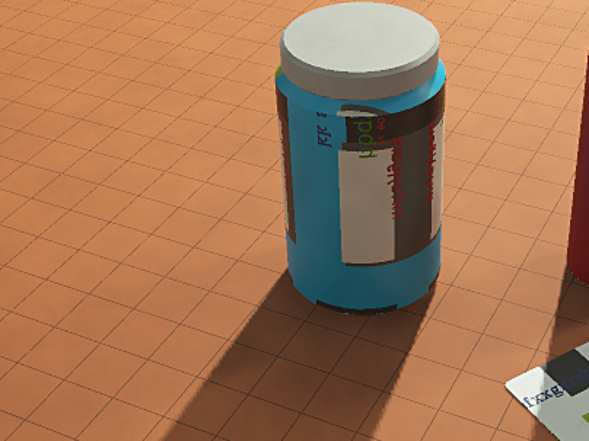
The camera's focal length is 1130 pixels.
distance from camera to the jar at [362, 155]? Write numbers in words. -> Fifty-one centimetres.
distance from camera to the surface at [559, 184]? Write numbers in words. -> Sixty-six centimetres.
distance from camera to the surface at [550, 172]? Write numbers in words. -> Sixty-seven centimetres.
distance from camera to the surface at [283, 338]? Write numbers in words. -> Fifty-seven centimetres.
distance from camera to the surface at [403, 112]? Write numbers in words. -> Fifty centimetres.
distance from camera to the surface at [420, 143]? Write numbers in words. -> Fifty-two centimetres.
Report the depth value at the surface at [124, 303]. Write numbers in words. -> Sixty centimetres.
